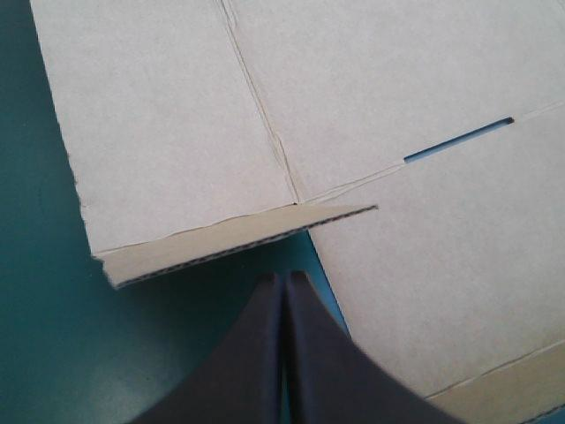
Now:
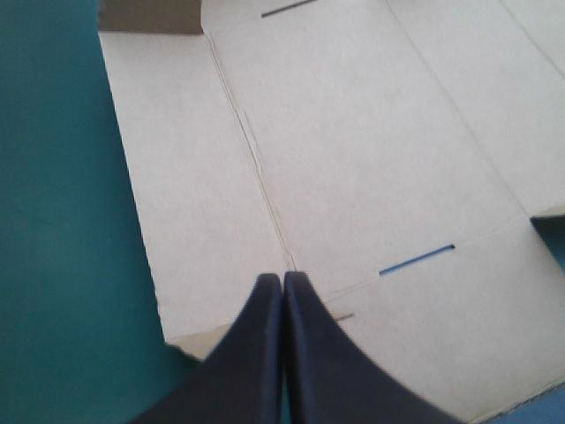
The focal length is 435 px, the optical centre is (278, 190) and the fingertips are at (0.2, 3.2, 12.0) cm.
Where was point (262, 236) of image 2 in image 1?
[238, 115]
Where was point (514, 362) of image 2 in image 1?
out of view
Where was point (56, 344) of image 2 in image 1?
out of view
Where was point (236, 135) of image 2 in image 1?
out of view
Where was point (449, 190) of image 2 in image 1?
[506, 44]
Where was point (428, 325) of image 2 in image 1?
[475, 226]
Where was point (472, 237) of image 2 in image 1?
[539, 106]
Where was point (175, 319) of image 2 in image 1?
[107, 224]
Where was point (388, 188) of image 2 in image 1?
[418, 45]
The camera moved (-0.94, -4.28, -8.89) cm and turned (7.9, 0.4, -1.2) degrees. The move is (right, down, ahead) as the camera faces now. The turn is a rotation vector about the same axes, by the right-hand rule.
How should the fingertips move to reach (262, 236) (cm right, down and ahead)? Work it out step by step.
Match in image 1: (238, 115)
Lens distortion: small
Without the rotation = (238, 115) rotated by (-7.9, -0.4, 1.2) degrees = (236, 175)
Disparity in y = 175 − 236 = -61 px
Pixels from centre = 175 − 190 = -15 px
Depth = (focal length × move down − pixels from centre × move ahead) / disparity = (435 × (-4.28) − (-15) × (-8.89)) / (-61) = (-1861.8 − 133.35) / (-61) = -1995.15 / (-61) = 32.7 cm
Right of the camera = (x − centre x) × depth / focal length = (262 − 278) × 32.7 / 435 = -1.2 cm
Down from the camera = (y − centre y) × depth / focal length = (236 − 190) × 32.7 / 435 = 3.5 cm
Offset = (right, down, depth) − fingertips = (-1.2, 3.5, 32.7) − (0.2, 3.2, 12.0) = (-1.4, 0.3, 20.7) cm
Between the fingers? no
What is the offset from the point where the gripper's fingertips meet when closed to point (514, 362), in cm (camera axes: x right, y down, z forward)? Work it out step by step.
Match in image 1: out of view, so can't triangulate
Estimated depth ≈ 27.9 cm
Right of the camera ≈ 14.9 cm
Down from the camera ≈ 10.9 cm
Offset = (right, down, depth) − fingertips = (14.9, 10.9, 27.9) − (0.2, 3.2, 12.0) = (14.7, 7.7, 15.9) cm
Between the fingers? no
